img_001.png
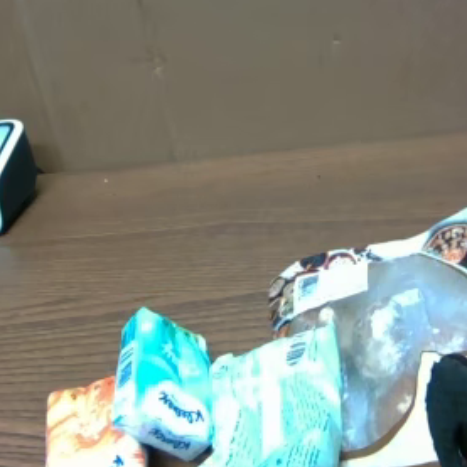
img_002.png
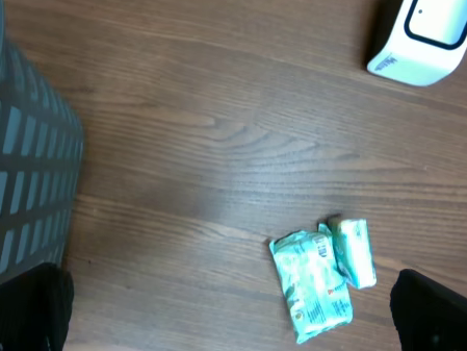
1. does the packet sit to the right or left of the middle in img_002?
right
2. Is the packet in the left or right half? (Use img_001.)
left
